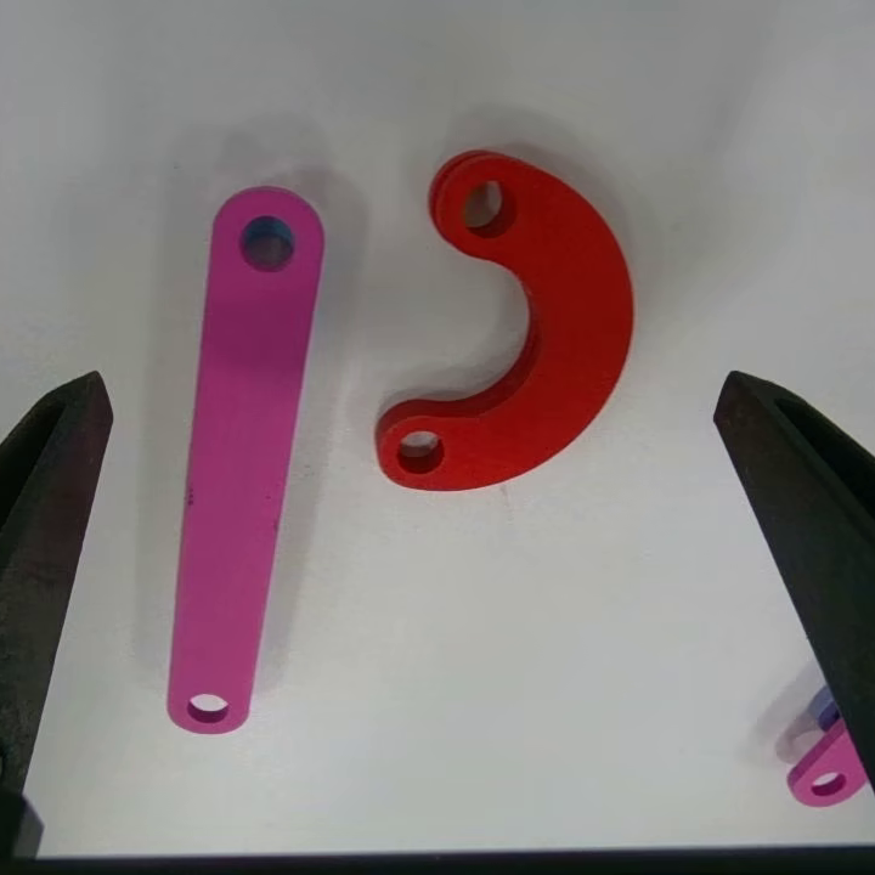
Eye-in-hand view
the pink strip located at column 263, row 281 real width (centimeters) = 1.9
